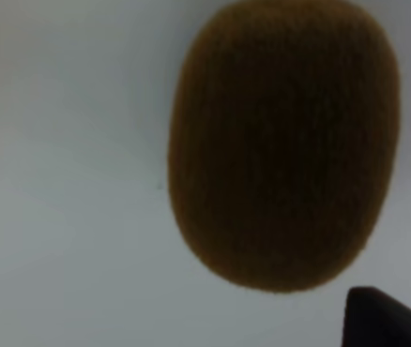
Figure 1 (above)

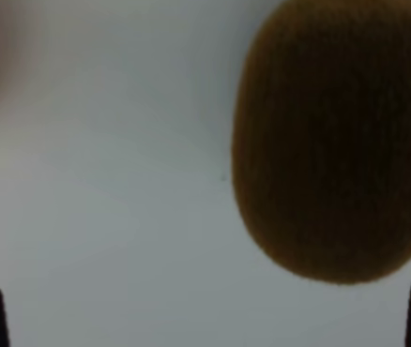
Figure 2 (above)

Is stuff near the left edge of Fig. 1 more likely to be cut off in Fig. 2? No
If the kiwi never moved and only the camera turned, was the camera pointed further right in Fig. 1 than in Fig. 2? Yes
